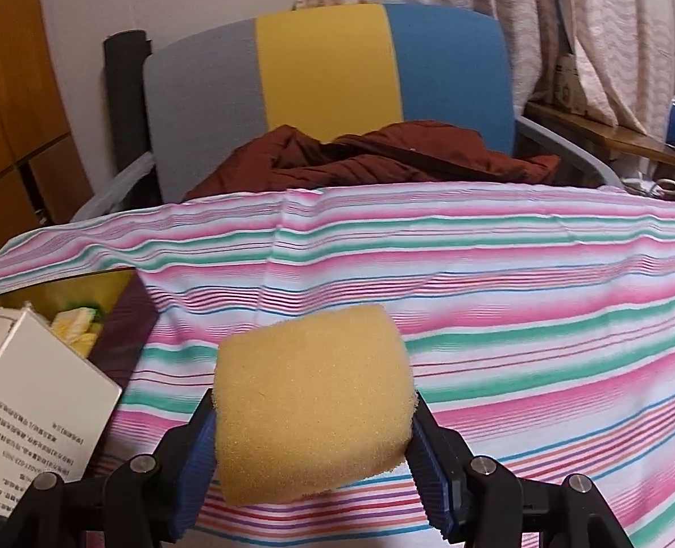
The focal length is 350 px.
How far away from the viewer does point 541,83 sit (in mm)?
1018

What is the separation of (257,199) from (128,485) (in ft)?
1.441

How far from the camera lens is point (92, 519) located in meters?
0.050

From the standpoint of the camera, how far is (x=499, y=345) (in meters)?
0.233

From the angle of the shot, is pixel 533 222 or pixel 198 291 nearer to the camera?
pixel 198 291

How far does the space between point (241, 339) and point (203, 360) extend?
0.146 meters

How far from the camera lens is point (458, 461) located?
75 mm

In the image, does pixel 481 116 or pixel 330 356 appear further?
pixel 481 116

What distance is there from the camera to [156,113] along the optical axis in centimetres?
88.2

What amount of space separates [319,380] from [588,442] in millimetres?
191

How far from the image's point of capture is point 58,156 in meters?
0.979

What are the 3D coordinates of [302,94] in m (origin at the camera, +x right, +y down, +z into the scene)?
(-0.087, -0.496, 0.873)

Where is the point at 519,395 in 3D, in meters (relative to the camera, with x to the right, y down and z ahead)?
(0.120, 0.076, 0.197)

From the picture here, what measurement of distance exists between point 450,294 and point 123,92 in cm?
119.5

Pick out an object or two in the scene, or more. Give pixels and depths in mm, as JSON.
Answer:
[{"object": "brown-red garment", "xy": [370, 156], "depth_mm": 577}, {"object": "yellow sponge", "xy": [313, 403], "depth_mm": 91}]

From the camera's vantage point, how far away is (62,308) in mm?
295

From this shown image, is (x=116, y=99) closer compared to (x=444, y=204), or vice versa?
(x=444, y=204)

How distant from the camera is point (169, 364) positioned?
24.0cm
